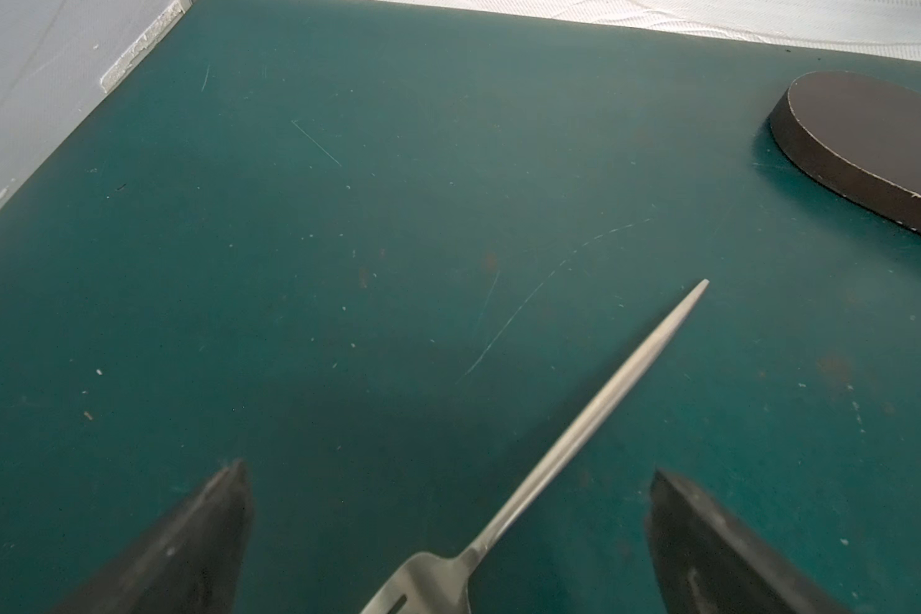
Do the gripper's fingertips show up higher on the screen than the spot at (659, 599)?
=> Yes.
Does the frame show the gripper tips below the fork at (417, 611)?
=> No.
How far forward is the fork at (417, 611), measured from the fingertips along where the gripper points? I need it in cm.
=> Roughly 0.7cm.
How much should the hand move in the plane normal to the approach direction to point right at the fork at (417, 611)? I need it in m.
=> Move the gripper 0.011m left and 0.060m down.
